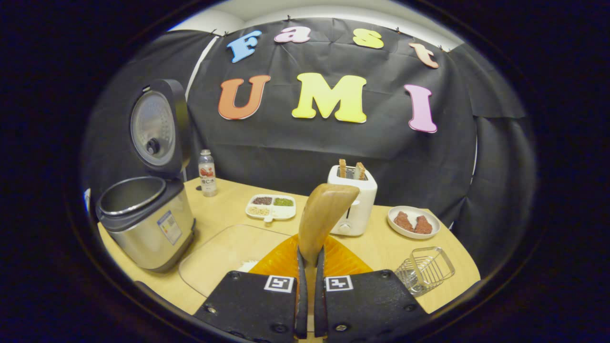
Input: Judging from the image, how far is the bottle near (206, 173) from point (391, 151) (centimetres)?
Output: 77.9cm
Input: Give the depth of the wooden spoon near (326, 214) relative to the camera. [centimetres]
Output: 9.0cm
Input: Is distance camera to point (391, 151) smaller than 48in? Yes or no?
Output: yes
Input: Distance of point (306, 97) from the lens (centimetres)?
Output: 64.8cm
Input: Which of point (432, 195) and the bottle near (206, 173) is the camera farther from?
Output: point (432, 195)
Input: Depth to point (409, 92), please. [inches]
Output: 20.8in
